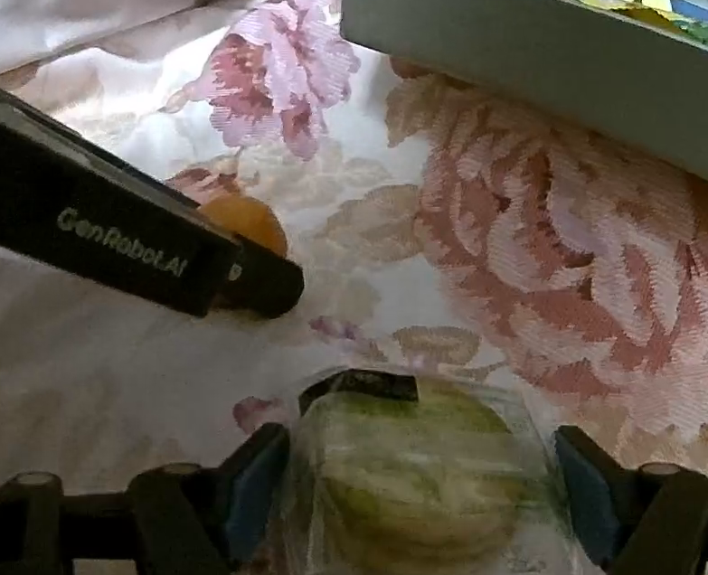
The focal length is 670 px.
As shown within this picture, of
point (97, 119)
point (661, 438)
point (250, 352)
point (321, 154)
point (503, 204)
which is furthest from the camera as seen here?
point (97, 119)

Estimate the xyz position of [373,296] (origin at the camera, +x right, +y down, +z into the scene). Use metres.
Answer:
(0.006, 0.003, 0.219)

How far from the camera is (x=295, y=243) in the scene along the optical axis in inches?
9.56

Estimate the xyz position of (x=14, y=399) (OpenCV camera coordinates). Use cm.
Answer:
(-9.2, 3.0, 16.2)

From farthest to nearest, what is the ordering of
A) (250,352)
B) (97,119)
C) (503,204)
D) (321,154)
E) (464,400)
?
(97,119) > (321,154) > (503,204) > (250,352) > (464,400)

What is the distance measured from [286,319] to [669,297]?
12.3cm

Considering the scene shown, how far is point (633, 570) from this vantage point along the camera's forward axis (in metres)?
0.064

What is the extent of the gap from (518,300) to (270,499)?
0.128 metres

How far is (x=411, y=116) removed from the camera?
0.861ft

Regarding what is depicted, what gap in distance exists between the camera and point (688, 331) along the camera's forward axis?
193mm

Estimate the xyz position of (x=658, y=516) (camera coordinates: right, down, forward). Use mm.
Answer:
(38, 30, 75)

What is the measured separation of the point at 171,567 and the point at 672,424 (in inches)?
6.07

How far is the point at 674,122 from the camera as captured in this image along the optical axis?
0.162 meters

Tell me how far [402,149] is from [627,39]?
11.8 cm

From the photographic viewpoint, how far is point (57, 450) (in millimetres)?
154

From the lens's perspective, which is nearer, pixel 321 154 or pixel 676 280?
pixel 676 280

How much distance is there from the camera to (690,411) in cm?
17.6

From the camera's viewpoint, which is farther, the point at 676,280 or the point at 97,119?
the point at 97,119

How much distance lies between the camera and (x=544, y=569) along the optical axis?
11.4cm

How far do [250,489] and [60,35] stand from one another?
28.8 cm

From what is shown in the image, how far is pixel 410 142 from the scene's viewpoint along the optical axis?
10.34 inches

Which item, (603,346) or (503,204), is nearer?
(603,346)

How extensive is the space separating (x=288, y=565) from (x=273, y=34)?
0.834ft
